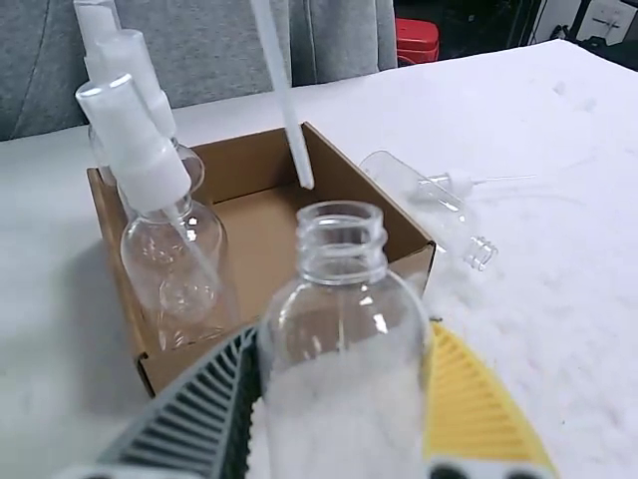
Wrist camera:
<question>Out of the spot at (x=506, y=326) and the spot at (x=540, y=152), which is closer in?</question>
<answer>The spot at (x=506, y=326).</answer>
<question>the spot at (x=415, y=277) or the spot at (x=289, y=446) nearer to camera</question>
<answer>The spot at (x=289, y=446).</answer>
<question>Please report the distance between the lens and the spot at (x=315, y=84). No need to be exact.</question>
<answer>~59 cm.</answer>
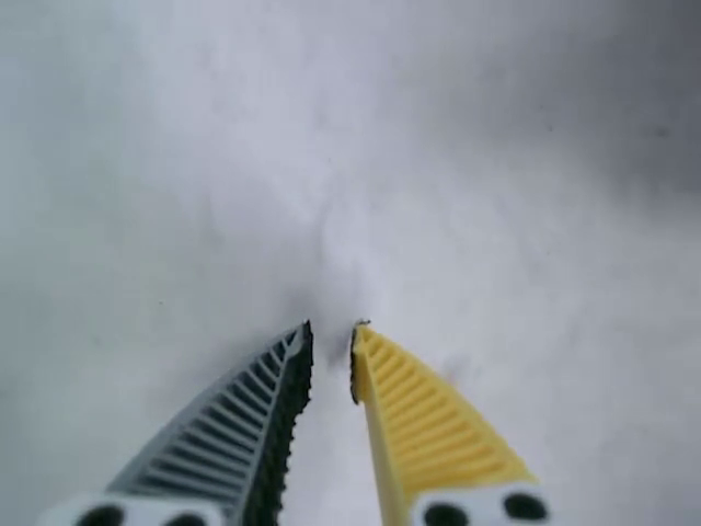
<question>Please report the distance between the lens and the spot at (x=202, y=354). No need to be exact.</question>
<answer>~14 cm.</answer>
